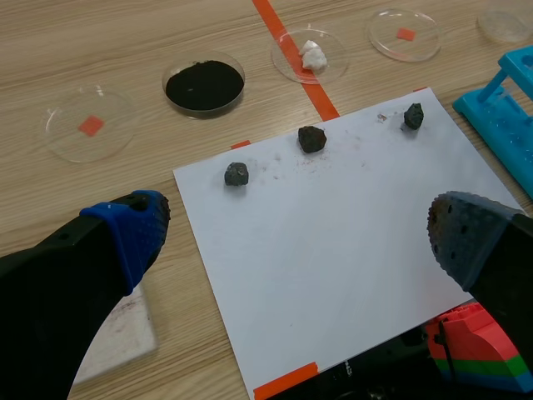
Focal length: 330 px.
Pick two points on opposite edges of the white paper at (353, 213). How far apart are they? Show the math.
True span ~ 21.3 cm
Edge pixels: (322, 122), (395, 335)
Apparent span = sqrt((395 - 322)**2 + (335 - 122)**2) = 225 px
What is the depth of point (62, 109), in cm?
34.1
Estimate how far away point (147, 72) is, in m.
0.368
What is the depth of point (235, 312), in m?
0.259
